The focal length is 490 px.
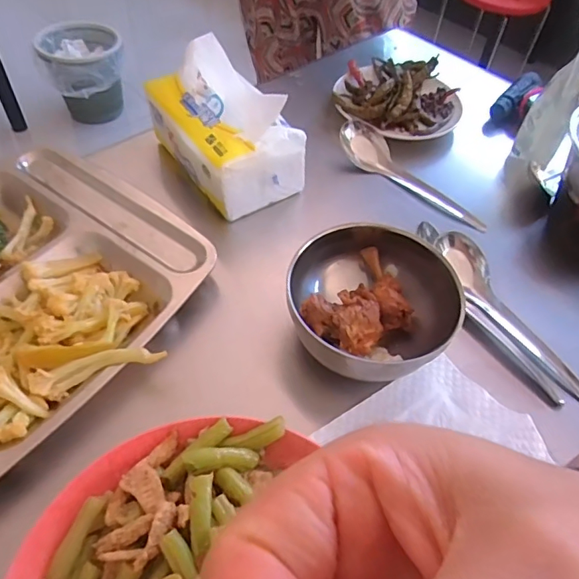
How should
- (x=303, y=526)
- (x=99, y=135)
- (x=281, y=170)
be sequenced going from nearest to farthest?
(x=303, y=526), (x=281, y=170), (x=99, y=135)

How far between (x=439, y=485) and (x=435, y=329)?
0.283 metres

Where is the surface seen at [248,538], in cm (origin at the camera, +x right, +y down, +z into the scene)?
(-0.8, 4.7, 9.1)

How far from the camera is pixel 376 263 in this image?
0.379 meters

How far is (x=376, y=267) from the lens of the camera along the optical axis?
0.378m

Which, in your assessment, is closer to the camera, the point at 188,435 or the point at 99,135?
the point at 188,435

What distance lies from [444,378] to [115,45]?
1682 mm

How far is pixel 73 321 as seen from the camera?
1.125 ft

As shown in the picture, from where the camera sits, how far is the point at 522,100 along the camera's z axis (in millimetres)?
575

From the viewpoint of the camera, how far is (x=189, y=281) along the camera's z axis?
37.7 centimetres

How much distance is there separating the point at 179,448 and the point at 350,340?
0.134m

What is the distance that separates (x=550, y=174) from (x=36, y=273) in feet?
1.669

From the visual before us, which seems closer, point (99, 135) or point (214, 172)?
point (214, 172)

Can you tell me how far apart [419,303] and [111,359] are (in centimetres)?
22.7

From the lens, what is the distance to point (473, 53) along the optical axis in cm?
180.4

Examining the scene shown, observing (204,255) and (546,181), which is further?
(546,181)

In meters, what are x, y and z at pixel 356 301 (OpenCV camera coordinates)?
(0.048, 0.009, 0.352)

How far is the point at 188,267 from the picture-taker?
39.3cm

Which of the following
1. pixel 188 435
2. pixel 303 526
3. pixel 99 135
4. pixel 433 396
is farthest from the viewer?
pixel 99 135

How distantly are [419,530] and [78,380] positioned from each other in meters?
0.286

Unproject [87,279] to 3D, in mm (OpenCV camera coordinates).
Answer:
(-152, -7, 368)

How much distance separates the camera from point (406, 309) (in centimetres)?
36.2

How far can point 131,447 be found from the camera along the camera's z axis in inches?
11.03
